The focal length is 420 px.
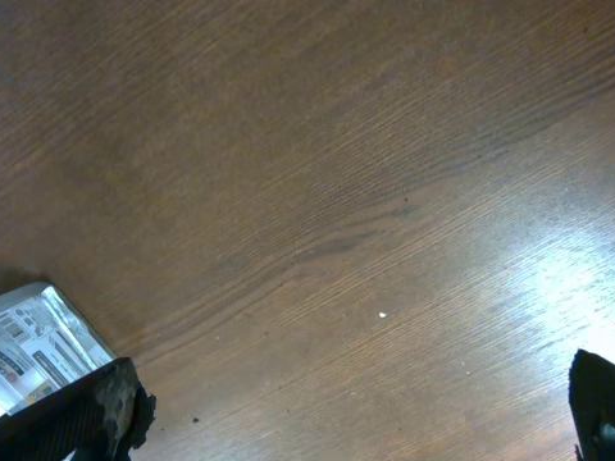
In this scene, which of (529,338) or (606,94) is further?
(529,338)

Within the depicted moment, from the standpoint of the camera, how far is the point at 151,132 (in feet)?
0.99

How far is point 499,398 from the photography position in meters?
0.33

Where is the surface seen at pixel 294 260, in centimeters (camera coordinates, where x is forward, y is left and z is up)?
(31.4, 0.9, -2.3)

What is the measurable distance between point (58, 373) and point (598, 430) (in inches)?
12.94

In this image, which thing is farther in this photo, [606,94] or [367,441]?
[367,441]

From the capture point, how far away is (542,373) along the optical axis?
31.7cm

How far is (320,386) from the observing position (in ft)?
1.10

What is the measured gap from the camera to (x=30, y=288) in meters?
0.33

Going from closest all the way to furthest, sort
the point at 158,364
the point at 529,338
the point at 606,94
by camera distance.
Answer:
the point at 606,94 → the point at 529,338 → the point at 158,364

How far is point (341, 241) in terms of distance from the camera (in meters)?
0.31

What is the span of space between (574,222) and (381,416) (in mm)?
215

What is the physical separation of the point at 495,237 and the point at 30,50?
0.35 metres

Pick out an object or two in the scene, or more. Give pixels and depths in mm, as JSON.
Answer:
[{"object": "silver blister pack", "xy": [9, 346], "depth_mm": 282}]

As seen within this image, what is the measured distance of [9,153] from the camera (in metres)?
0.32

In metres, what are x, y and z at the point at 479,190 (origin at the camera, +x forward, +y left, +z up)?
(0.289, -0.124, 0.029)

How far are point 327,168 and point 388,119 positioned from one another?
2.14 inches

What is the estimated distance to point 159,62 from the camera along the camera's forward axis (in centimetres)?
29.0
